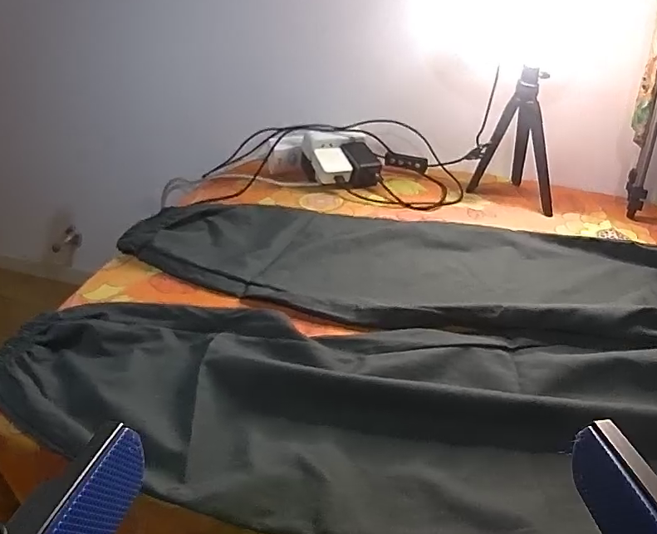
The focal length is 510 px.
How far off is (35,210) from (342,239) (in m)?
0.918

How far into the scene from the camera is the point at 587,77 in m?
0.654

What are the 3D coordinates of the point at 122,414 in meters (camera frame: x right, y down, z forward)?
(-0.149, 0.105, 0.335)

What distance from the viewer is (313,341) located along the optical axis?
1.326 ft

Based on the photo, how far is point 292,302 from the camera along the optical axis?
0.462 metres

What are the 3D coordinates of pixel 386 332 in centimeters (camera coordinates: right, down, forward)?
(4.7, 5.4, 41.3)

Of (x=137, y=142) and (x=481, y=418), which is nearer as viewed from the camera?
(x=481, y=418)

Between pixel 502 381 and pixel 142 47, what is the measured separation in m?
0.821

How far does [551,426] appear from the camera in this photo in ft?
1.007

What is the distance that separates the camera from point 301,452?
0.306 metres

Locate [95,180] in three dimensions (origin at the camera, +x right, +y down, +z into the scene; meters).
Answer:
(-0.499, -0.185, 1.002)

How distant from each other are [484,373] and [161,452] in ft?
0.787

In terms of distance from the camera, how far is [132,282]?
524 mm

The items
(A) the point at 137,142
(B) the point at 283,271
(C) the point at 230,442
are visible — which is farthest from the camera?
(A) the point at 137,142

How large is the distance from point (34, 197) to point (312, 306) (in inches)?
37.97

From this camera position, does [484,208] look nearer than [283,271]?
No

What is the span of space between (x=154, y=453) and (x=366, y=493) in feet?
0.460

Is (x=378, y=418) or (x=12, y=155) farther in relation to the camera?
(x=12, y=155)

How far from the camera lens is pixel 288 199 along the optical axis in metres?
0.700

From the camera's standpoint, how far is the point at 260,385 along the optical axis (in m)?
0.355

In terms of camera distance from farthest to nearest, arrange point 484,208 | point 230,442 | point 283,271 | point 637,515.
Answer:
point 484,208, point 283,271, point 230,442, point 637,515

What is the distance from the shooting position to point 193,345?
403mm

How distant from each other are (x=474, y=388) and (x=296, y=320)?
169mm
